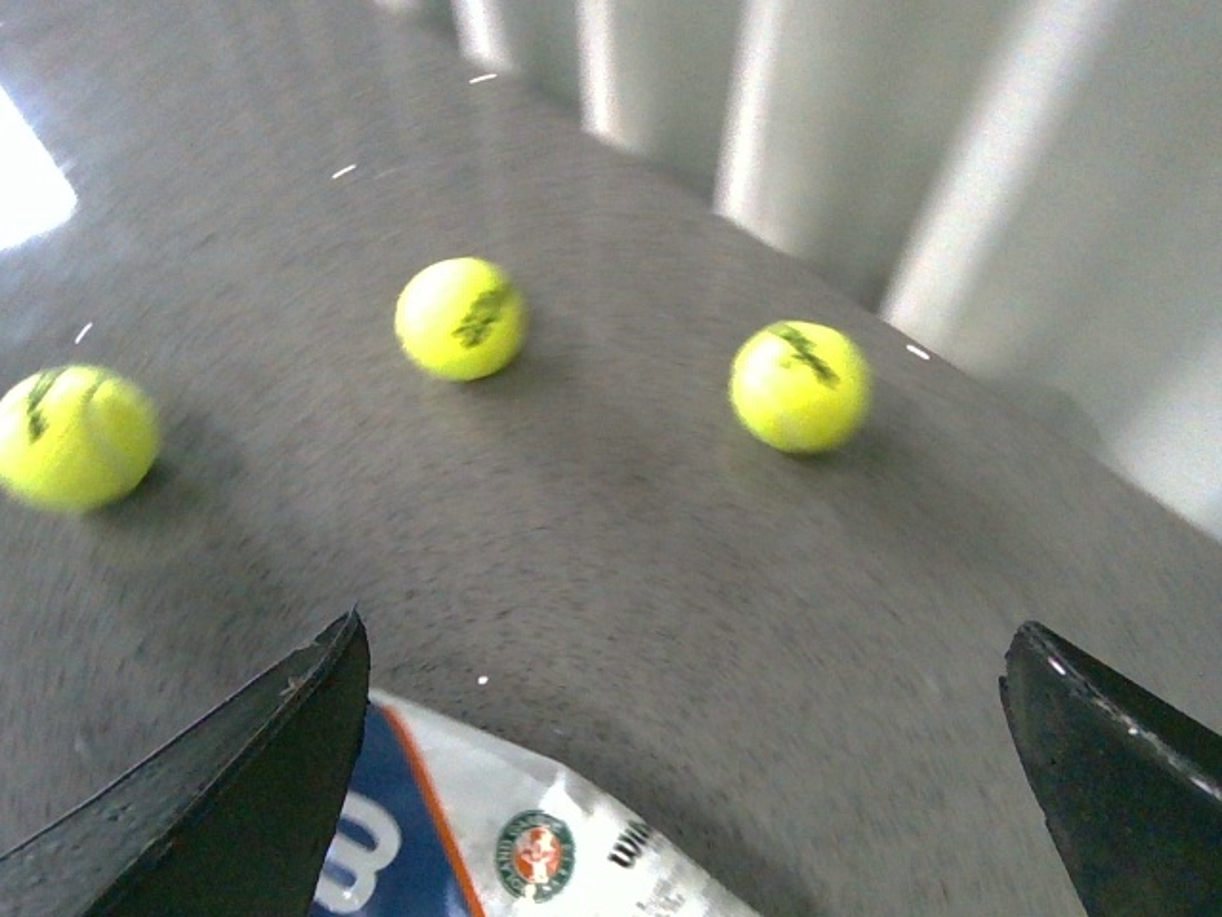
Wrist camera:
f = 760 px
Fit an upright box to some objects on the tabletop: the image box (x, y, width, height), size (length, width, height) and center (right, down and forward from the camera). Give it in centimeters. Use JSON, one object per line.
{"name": "yellow tennis ball", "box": [729, 321, 142, 132], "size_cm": [6.8, 4.1, 6.6], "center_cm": [9.7, -3.0, 39.6]}
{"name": "yellow tennis ball", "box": [395, 258, 130, 122], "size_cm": [6.9, 4.7, 6.2], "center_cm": [-8.2, -7.0, 43.0]}

